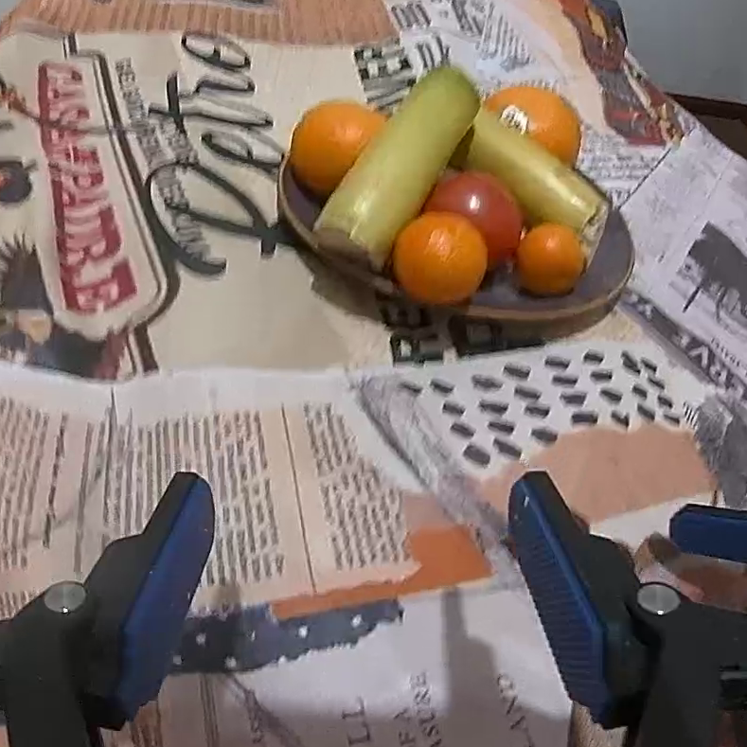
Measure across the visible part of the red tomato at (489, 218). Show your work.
Physical size ≈ 4.3 cm
Edge pixels: (443, 181), (518, 242)
Apparent size = √((518 - 443)² + (242 - 181)²) = 97 px
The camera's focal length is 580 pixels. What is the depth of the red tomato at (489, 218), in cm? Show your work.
Depth = focal length · physical size / apparent size = 580 · 4.3 / 97 = 25.7 cm
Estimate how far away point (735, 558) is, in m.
0.160
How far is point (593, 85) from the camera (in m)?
0.440
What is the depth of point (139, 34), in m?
0.404
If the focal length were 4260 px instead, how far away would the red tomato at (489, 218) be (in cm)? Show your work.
Depth = focal length · physical size / apparent size = 4260 · 4.3 / 97 = 188.8 cm
